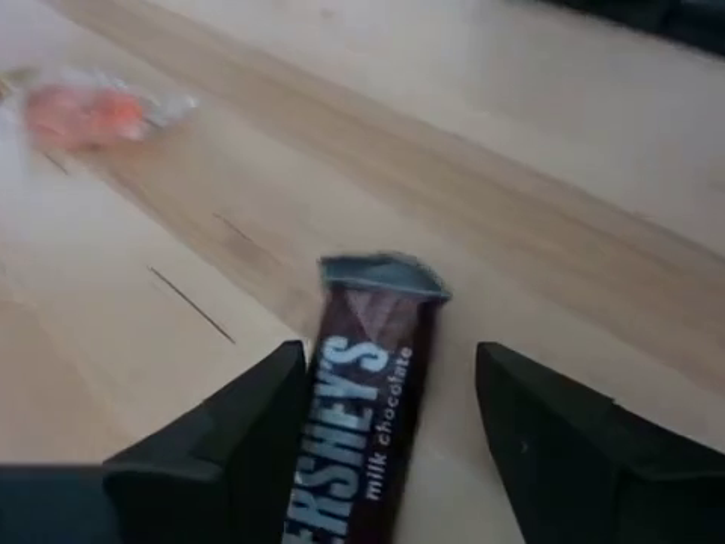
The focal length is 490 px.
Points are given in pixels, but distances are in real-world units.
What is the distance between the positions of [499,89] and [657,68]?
0.047 meters

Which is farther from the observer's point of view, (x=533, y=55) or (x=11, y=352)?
(x=533, y=55)

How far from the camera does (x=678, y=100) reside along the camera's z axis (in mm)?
142

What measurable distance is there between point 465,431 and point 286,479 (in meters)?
0.042

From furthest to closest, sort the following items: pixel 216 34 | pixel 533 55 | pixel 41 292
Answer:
pixel 216 34
pixel 533 55
pixel 41 292

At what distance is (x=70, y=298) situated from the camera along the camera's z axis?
134 millimetres

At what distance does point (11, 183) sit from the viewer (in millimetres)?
158

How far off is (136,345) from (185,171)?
57 mm

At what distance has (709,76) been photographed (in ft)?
0.476

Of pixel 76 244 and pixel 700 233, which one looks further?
pixel 76 244

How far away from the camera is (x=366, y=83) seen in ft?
0.526

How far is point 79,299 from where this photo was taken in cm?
13.4

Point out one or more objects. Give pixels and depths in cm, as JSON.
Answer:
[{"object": "dark-wrapped chocolate mini bar", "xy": [363, 416], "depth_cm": 10.1}]

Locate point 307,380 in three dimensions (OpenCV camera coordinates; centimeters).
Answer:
(-1.2, 2.3, 10.3)

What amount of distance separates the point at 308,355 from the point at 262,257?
1.27 inches

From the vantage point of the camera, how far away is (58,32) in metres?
0.196

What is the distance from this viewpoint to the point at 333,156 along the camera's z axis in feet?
0.484

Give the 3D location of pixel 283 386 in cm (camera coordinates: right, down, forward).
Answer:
(-1.3, 1.9, 8.1)
